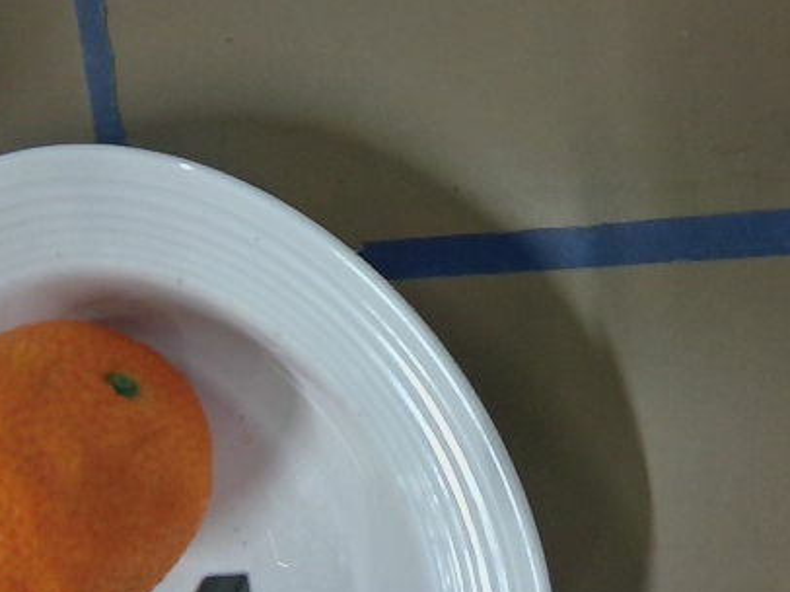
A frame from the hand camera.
Operator: Judged from the camera's view, is the sentence 'the orange at column 51, row 470 is not on the gripper's right' true or false?
Robot: True
Operator: Suppose someone nudged the orange at column 51, row 470 closer to the gripper. In the camera's view, would it shift left or right?
Robot: Right
